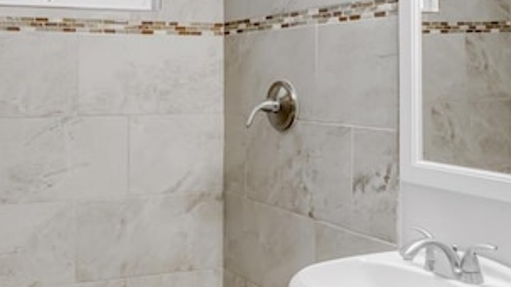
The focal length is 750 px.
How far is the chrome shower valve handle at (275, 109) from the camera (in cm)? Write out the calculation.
Edges: (280, 80), (280, 133)
Physical span ≈ 19.7 cm
Span in the image = 133 - 80 = 53 px
Depth = focal length * physical span / span in the image = 750 * 19.7 / 53 = 278.8 cm
